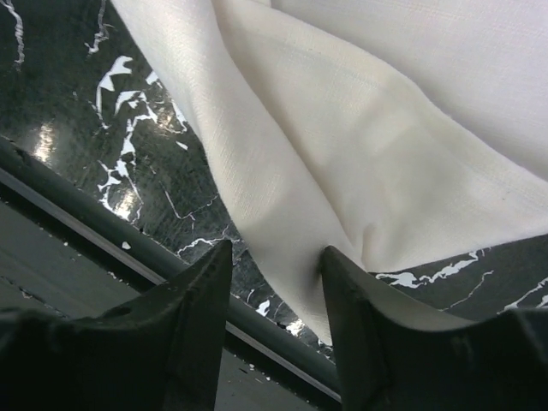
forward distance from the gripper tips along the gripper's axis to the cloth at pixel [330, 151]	0.03 meters
